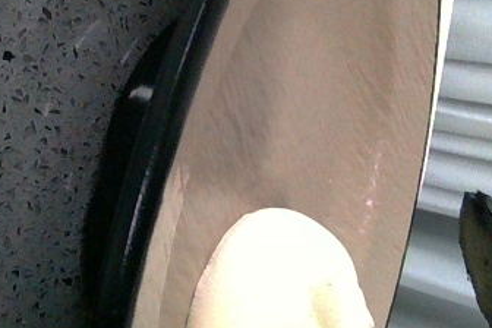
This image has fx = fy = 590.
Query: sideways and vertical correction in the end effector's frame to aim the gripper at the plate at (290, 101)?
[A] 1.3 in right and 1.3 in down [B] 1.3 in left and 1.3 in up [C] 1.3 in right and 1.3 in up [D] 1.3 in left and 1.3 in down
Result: [A] 1.3 in right and 1.3 in down
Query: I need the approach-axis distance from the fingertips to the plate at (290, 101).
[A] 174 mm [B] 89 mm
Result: [B] 89 mm
